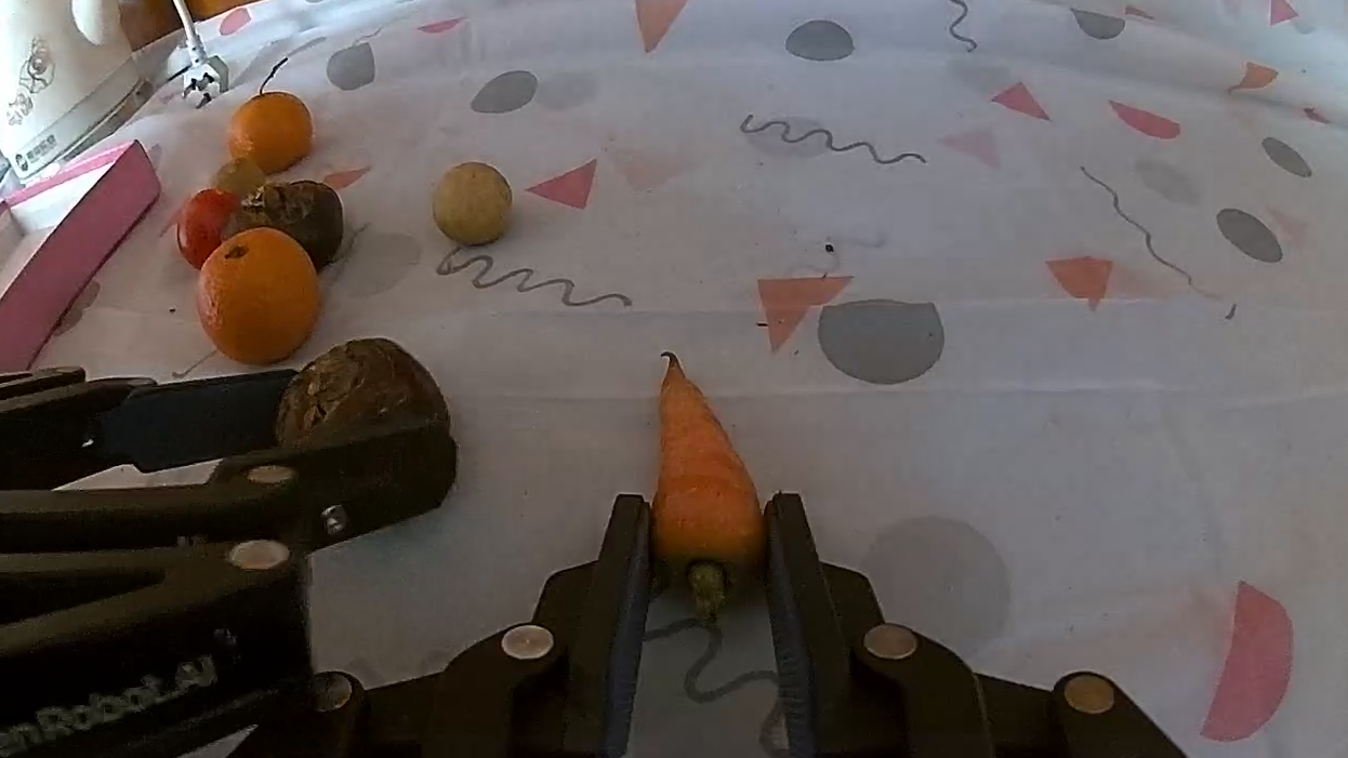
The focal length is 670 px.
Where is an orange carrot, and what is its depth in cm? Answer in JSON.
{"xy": [701, 481], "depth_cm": 11.5}
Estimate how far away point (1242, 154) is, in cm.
21.6
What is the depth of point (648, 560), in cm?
10.6
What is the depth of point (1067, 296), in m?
0.162
